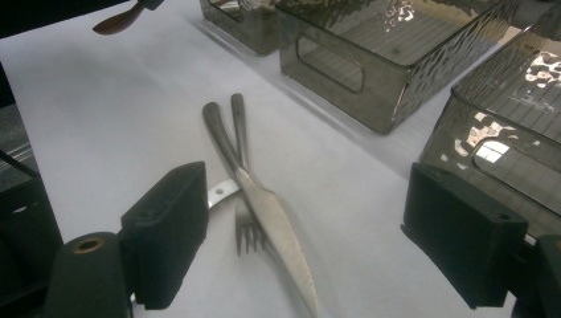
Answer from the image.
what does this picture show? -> a gripper's view of a white tabletop with a knife lying across a fork and some see-through grey bins nearby.
distance point 57,52 and point 420,270
[cm] -> 50cm
If I'm looking through this camera, how far away is point 224,174 (cm)? -> 25cm
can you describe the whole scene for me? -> a knife and a fork lie crossed on a white surface, with a flat pale strip with a hole in it next to them. smoky see-through bins line the upper right, and a brown spoon-shaped utensil sits at the top left. two dark gripper fingers stick in from the bottom corners.
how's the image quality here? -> a bit soft and hazy
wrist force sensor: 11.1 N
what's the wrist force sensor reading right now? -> the wrist force sensor reads 11.1 N.
Can you tell me whether the knife seen at 275,232 or the fork seen at 244,199 is closer to the camera? -> the knife
